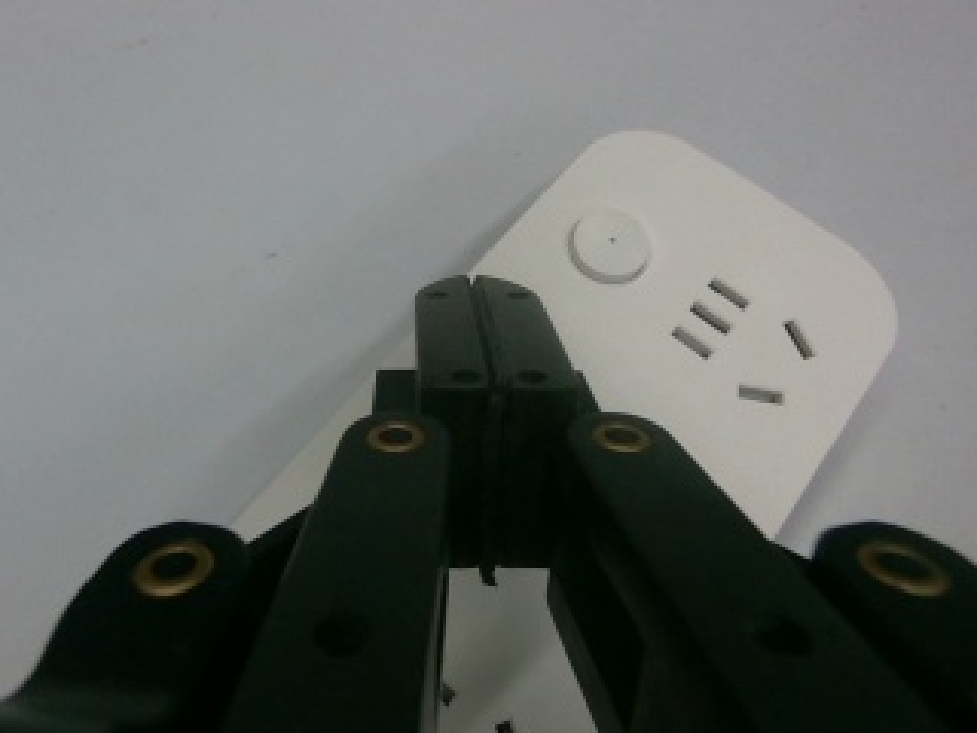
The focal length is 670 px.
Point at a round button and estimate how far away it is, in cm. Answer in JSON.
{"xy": [612, 248], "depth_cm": 12.6}
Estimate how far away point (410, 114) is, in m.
0.178
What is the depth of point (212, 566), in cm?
6.1
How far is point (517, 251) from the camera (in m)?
0.128
